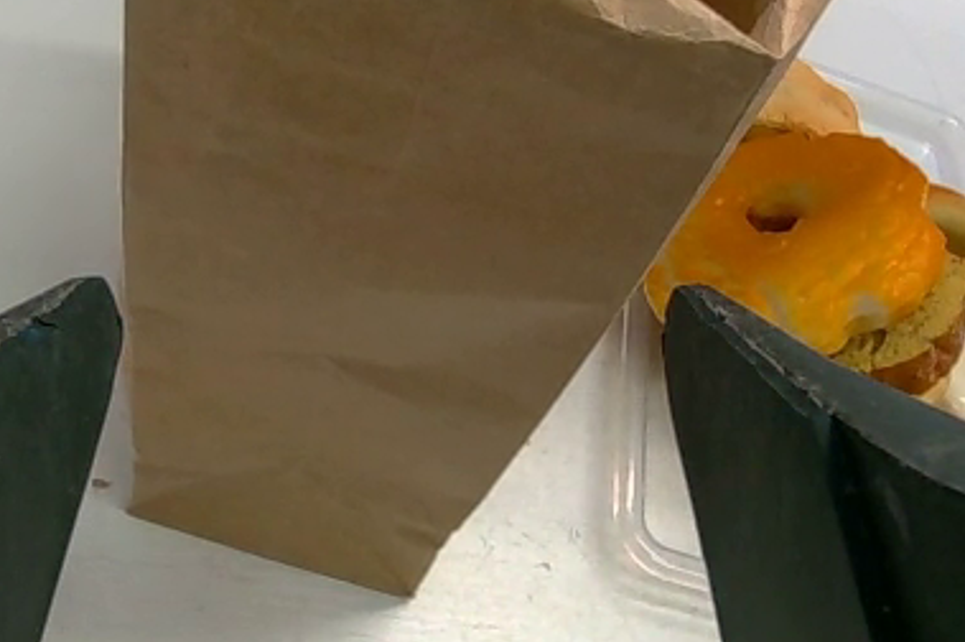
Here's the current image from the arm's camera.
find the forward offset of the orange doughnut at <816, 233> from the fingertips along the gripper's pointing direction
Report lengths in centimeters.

19.0 centimetres.

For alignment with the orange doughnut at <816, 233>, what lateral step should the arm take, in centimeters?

18.1 centimetres right.

